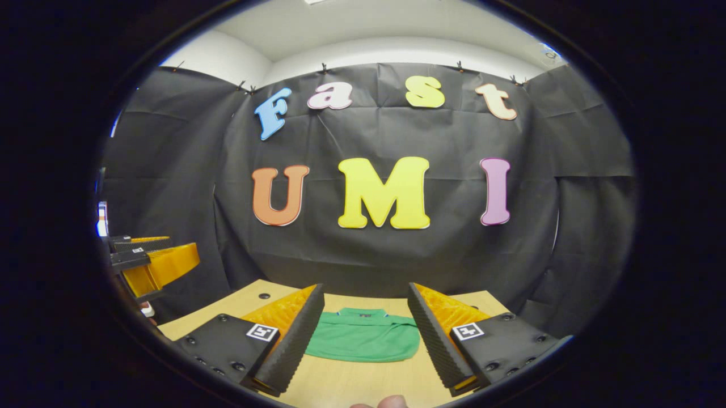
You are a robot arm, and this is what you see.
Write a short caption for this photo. Gripper jaws over a folded garment
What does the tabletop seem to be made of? It seems to be made of light-coloured wood.
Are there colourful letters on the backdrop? Yes, there are.
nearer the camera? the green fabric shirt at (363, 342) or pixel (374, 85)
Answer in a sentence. I'd say the green fabric shirt at (363, 342).
